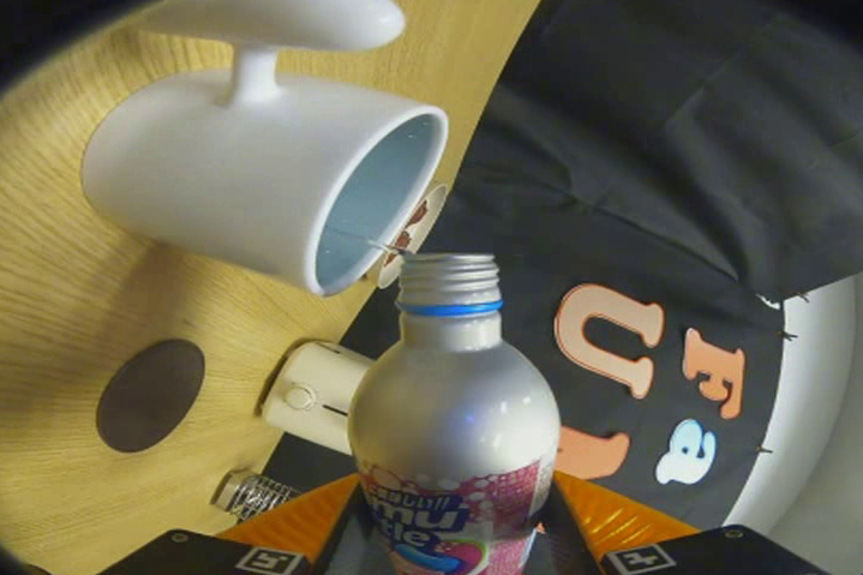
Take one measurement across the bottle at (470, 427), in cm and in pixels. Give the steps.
Actual size ≈ 5.9 cm
Edges: (348, 427), (558, 427)
Size in the image = 558 − 348 = 210 px
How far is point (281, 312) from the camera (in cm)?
36.0
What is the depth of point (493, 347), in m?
0.11
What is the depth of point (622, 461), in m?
0.84
